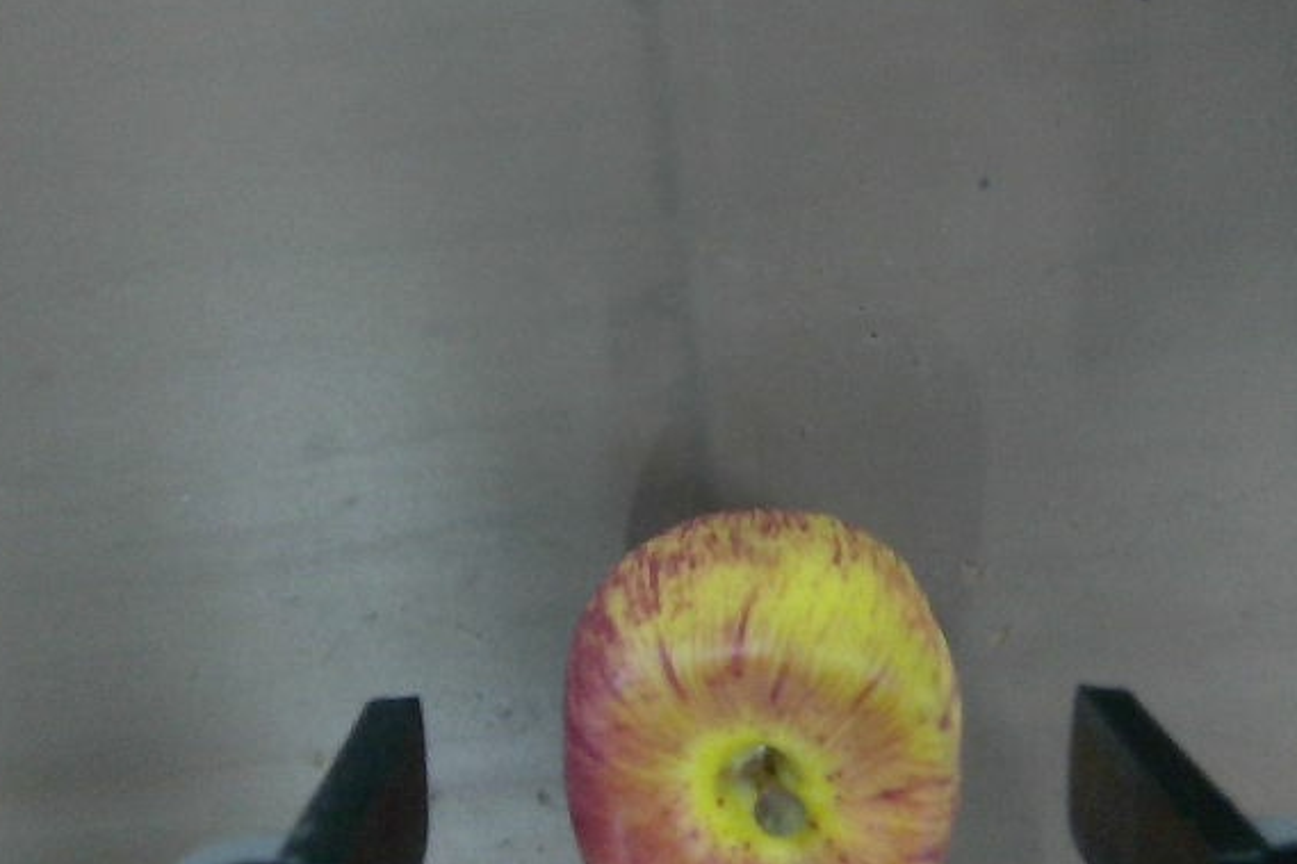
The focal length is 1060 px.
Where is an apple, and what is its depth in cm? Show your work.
Location: (762, 719)
Edges: (566, 697), (958, 697)
Size in pixels = 958 - 566 = 392 px
Actual size ≈ 5.8 cm
Depth = focal length × actual size / size in pixels = 1060 × 5.8 / 392 = 15.7 cm
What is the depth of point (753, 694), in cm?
15.0
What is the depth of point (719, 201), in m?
0.212
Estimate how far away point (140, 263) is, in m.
0.215
